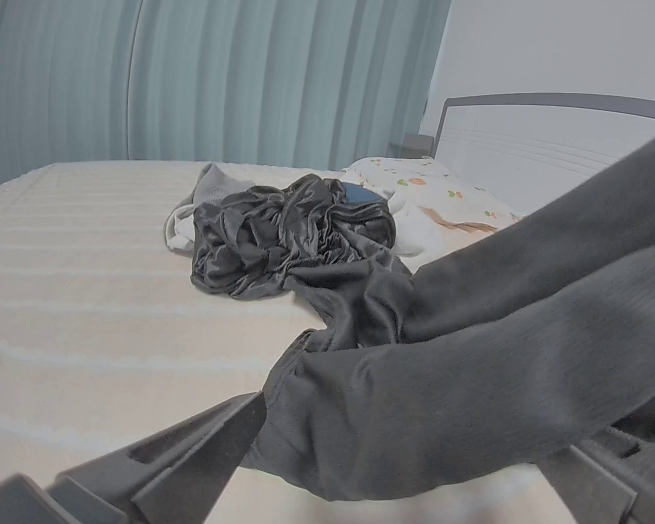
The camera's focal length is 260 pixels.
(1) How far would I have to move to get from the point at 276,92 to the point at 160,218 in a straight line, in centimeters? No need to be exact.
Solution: The distance from the point at 276,92 to the point at 160,218 is 114 centimeters.
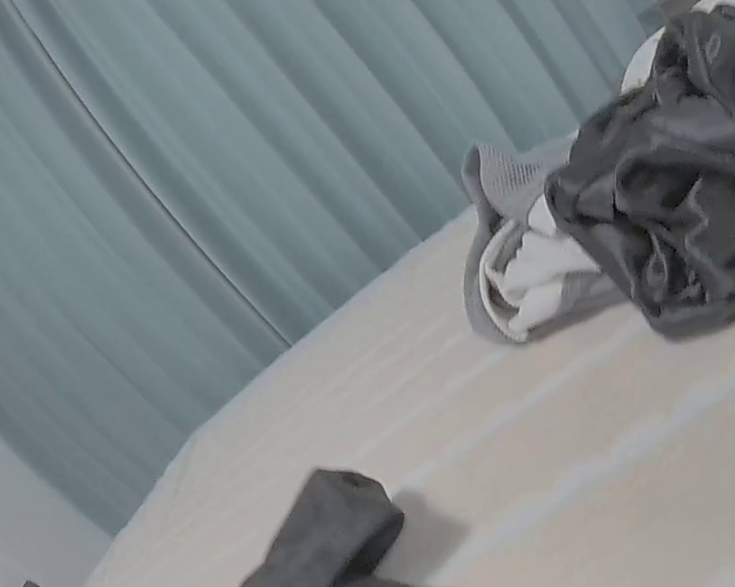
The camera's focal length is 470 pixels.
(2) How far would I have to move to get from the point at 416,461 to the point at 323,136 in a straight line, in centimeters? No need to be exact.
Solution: The distance from the point at 416,461 to the point at 323,136 is 134 centimeters.
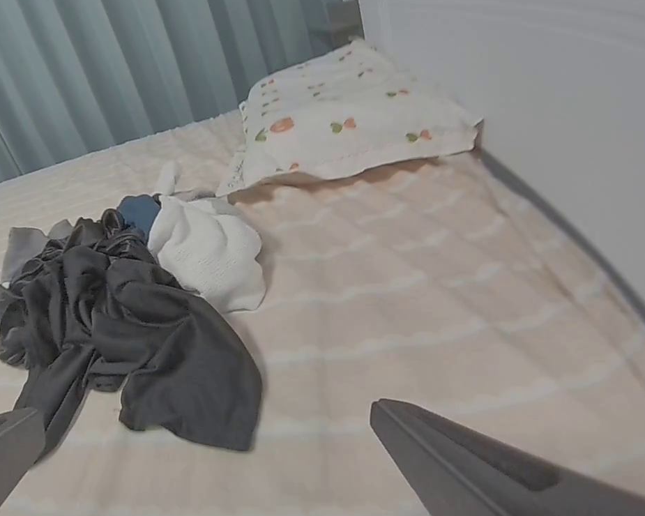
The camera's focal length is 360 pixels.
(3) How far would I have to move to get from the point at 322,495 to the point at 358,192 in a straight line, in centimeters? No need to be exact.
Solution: The distance from the point at 322,495 to the point at 358,192 is 44 centimeters.
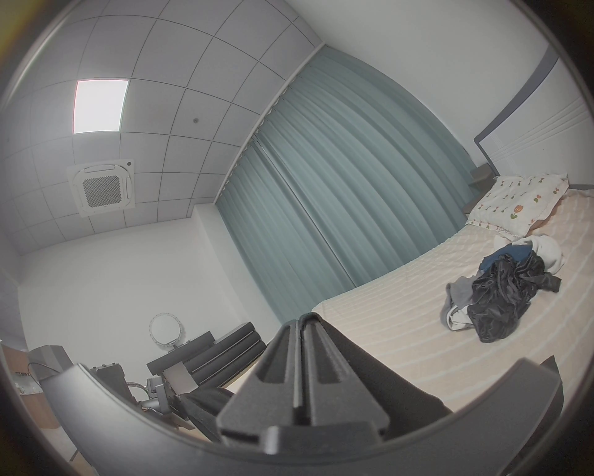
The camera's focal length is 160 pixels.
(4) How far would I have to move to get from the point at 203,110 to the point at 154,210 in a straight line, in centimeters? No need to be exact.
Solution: The distance from the point at 203,110 to the point at 154,210 is 189 centimeters.
